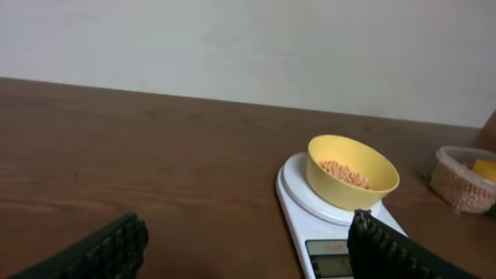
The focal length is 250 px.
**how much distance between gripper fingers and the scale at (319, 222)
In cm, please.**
24.0 centimetres.

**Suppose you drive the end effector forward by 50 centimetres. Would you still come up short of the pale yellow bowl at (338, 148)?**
No.

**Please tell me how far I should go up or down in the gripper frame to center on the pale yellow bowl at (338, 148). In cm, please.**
Down 10.9 centimetres.

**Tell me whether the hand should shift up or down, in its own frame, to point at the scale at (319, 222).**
Down.

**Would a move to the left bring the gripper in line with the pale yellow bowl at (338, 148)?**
No.

